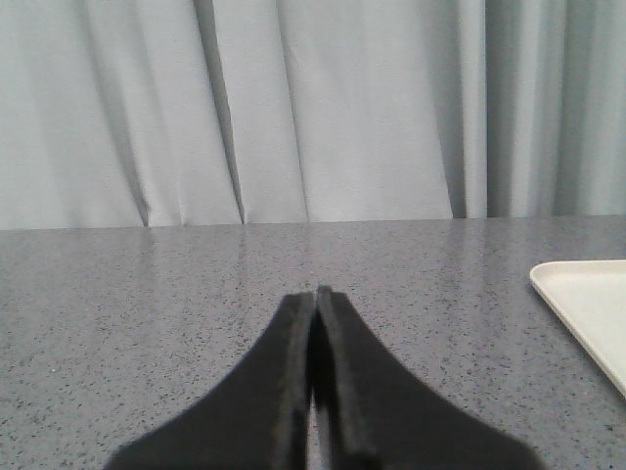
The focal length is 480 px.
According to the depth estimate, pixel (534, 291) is 40.4 cm from the camera.
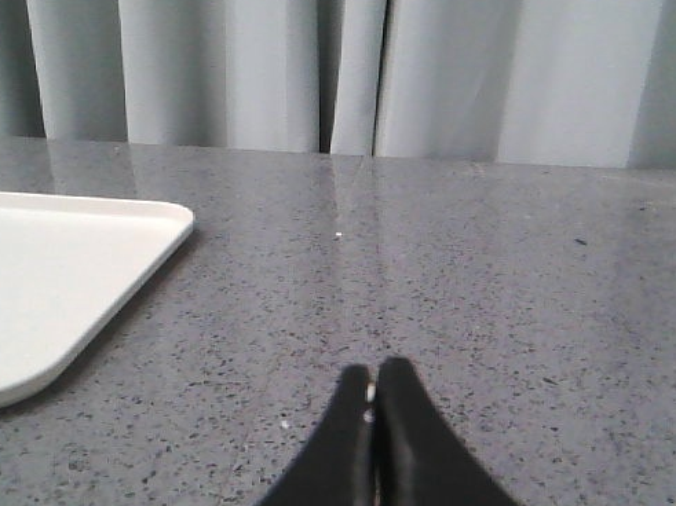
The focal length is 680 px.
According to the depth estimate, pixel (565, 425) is 27.0 cm from the camera.
